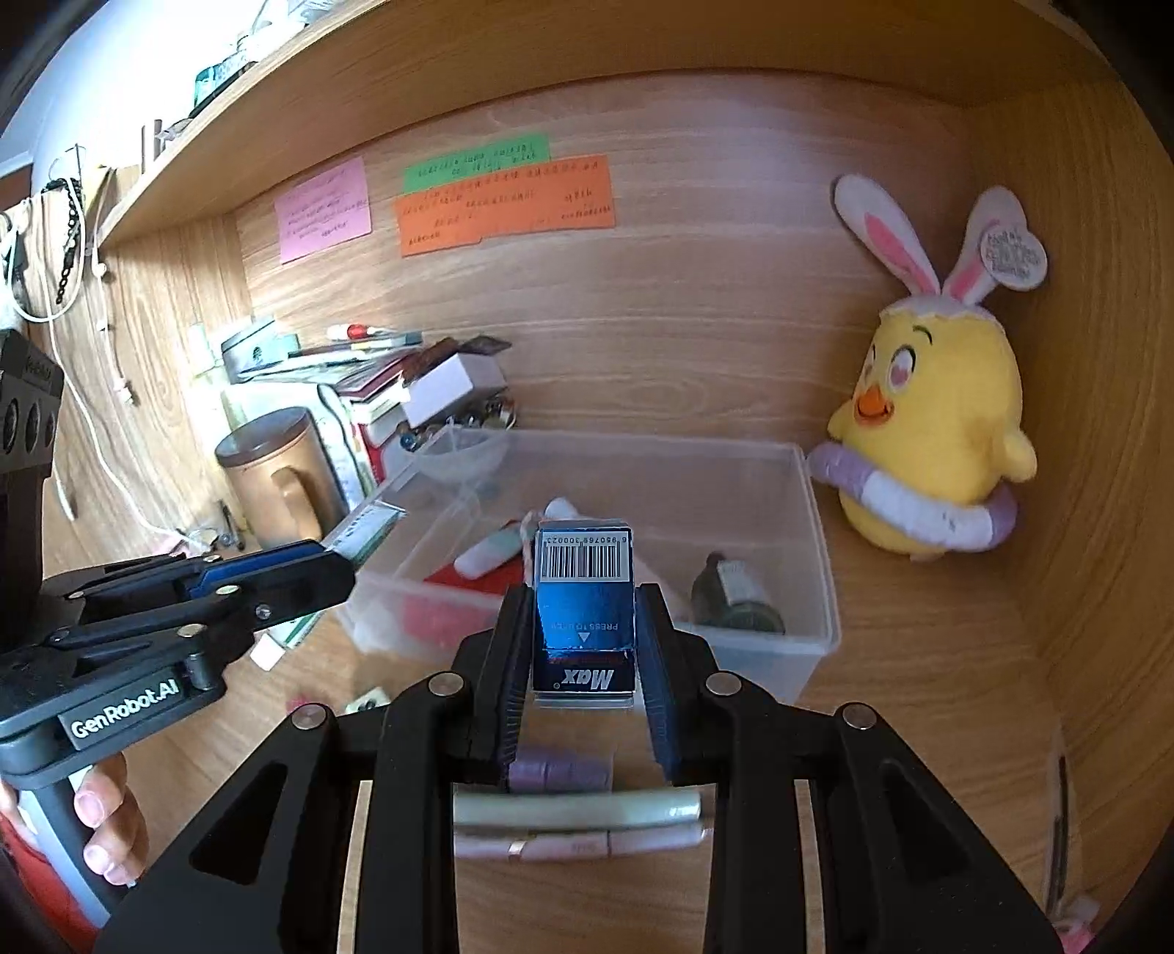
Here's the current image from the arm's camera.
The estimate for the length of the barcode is 0.02 meters.
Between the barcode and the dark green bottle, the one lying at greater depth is the dark green bottle.
